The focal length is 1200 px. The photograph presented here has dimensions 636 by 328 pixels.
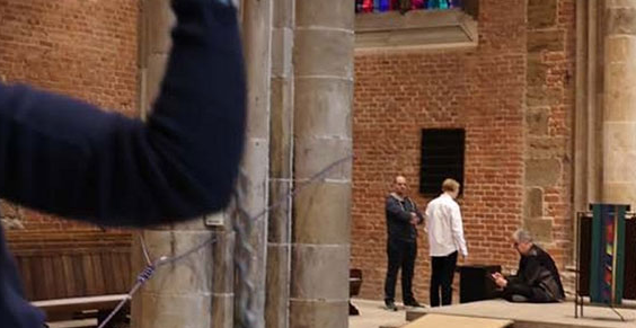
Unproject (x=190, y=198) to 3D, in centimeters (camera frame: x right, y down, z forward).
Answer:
(-10, 3, 95)

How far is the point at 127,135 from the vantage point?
933 millimetres

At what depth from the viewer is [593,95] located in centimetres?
1280

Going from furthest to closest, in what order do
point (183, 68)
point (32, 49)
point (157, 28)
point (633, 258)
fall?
point (32, 49) > point (633, 258) > point (157, 28) > point (183, 68)

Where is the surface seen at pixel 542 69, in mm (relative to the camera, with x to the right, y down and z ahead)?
(2581, -1091, 14148)

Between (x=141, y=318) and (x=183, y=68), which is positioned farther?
(x=141, y=318)

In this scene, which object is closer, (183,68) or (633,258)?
(183,68)

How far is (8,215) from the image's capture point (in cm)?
1319

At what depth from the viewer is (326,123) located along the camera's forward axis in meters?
6.13

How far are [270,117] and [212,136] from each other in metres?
5.14

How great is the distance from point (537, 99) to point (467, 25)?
1.36 m

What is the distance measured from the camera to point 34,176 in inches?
36.0

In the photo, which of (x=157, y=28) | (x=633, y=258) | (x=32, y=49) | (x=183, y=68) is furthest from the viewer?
(x=32, y=49)

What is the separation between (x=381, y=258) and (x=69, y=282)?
6.27 m

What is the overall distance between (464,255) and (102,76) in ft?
16.8

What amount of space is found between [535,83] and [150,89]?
357 inches

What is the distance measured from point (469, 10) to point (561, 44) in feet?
4.59

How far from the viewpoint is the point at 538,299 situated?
12.2 m

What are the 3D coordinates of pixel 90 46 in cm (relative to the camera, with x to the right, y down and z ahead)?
(-284, -147, 1486)

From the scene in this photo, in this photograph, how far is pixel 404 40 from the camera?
15.4 m

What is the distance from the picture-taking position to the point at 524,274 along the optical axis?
40.6ft

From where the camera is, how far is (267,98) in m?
6.01

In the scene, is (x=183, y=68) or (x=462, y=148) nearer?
(x=183, y=68)
